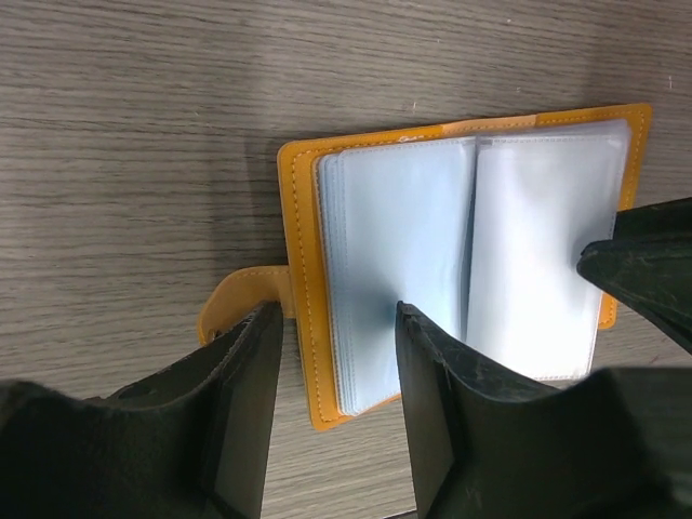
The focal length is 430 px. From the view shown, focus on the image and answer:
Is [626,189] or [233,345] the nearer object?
[233,345]

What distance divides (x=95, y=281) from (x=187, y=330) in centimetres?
3.2

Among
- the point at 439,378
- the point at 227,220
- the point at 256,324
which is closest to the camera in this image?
the point at 439,378

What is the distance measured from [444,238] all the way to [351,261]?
0.038m

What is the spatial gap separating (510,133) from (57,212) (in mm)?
149

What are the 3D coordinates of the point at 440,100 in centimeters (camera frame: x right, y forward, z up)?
(3.3, 14.8, 5.6)

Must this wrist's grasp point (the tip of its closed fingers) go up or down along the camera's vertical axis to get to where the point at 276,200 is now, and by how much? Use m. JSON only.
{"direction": "up", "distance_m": 0.038}

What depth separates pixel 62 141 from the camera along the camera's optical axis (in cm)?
11.5

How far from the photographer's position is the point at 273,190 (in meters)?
0.139

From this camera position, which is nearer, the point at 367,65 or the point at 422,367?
the point at 422,367

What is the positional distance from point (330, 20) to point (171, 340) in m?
0.115

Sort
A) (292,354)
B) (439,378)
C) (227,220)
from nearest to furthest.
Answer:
(439,378) < (227,220) < (292,354)

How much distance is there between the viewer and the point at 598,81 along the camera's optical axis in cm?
16.7

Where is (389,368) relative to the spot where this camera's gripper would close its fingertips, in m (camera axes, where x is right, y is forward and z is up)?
(0.020, 0.015, -0.023)

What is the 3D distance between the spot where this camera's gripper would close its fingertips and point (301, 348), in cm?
1.8

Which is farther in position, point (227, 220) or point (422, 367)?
point (227, 220)

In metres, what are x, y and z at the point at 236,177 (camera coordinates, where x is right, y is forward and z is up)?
(-0.035, 0.134, 0.027)

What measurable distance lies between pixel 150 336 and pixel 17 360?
0.126 feet

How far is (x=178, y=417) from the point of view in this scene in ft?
0.180

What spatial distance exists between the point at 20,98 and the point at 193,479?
0.108m

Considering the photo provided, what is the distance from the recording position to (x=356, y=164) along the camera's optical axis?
13.3 centimetres

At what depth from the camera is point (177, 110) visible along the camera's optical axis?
12.2 cm

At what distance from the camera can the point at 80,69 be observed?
11.2 cm

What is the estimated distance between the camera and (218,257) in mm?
140

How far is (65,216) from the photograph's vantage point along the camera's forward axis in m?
0.122

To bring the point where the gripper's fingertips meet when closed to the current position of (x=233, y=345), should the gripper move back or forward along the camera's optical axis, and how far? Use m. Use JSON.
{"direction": "back", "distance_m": 0.049}

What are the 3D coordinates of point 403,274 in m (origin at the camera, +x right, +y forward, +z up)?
(0.020, 0.153, -0.004)
